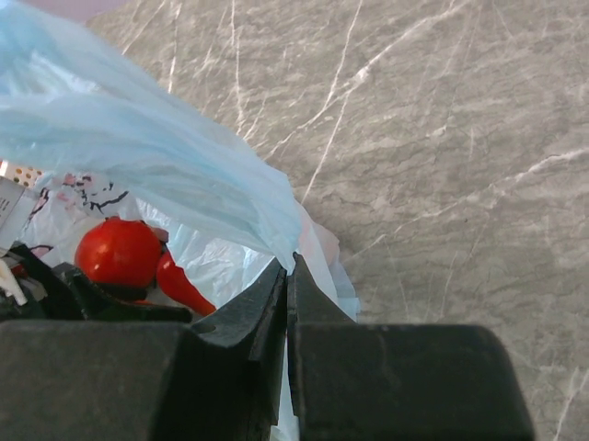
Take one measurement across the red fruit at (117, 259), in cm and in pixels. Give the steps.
Physical size ≈ 5.8 cm
Opposite edges: (114, 284), (122, 219)
Size in the image = √((122 − 114)² + (284 − 219)²) = 65 px
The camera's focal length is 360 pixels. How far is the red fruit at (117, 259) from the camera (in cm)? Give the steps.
Distance from the camera = focal length × physical size / size in the image = 360 × 5.8 / 65 = 32.1 cm
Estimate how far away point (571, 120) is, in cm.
26.2
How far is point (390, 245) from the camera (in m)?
0.287
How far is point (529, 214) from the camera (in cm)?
25.3
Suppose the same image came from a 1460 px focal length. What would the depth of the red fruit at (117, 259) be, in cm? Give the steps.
Distance from the camera = focal length × physical size / size in the image = 1460 × 5.8 / 65 = 130.3 cm
